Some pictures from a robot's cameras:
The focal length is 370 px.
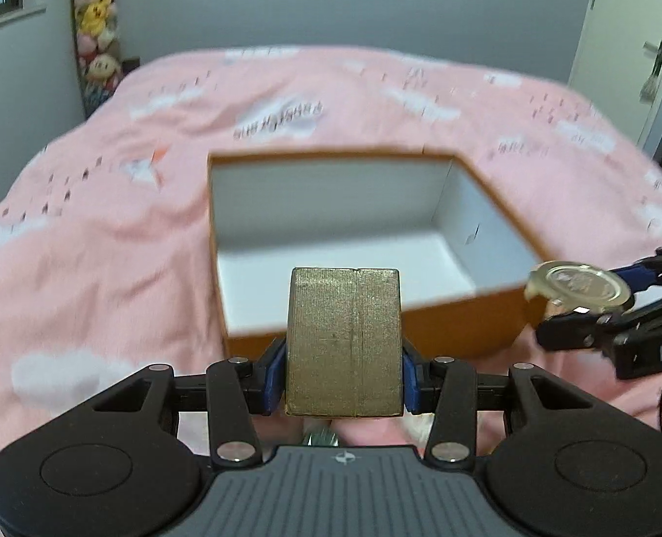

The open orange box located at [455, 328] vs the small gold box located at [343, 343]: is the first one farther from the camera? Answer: yes
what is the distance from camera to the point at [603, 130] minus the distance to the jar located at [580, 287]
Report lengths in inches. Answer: 26.0
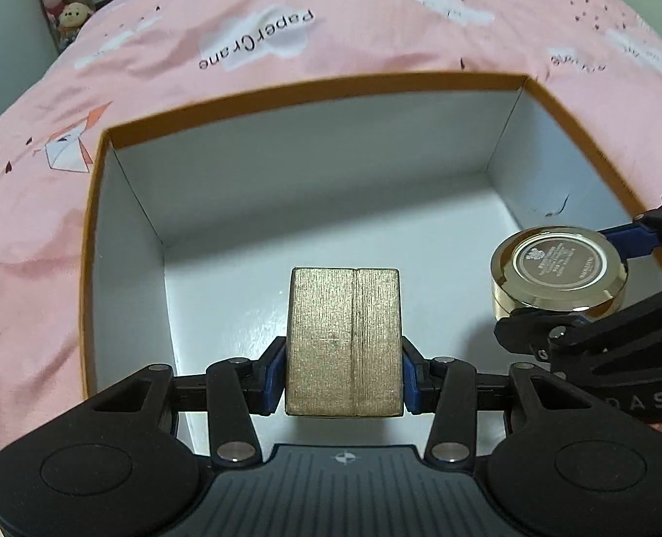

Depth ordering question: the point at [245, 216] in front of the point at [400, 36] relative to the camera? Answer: yes
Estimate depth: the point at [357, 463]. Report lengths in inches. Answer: 2.3
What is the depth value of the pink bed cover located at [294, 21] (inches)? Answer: 15.8
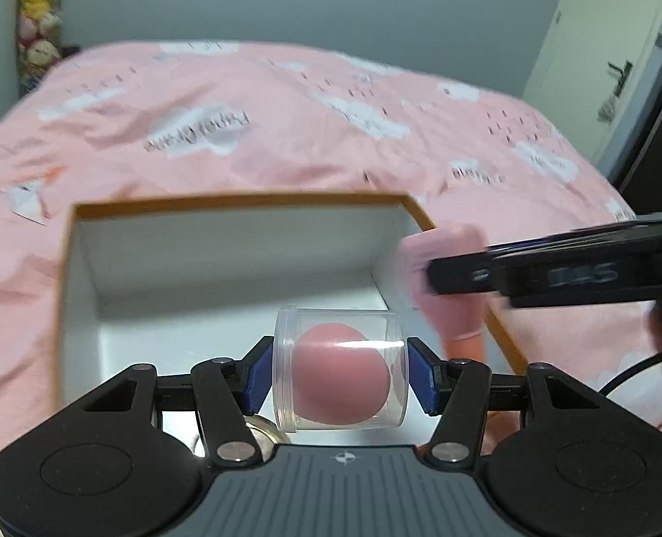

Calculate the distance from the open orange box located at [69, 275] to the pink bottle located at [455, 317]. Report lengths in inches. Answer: 9.2
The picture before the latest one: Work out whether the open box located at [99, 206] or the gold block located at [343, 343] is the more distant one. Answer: open box
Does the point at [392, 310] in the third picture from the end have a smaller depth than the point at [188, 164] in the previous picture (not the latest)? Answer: yes
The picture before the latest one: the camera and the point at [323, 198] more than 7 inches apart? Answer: yes
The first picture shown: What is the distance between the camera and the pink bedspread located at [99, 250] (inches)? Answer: 12.0
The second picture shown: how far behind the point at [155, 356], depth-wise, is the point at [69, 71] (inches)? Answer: 8.7
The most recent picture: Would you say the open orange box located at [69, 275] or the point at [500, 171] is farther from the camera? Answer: point at [500, 171]
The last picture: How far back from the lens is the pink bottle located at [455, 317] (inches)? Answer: 6.9
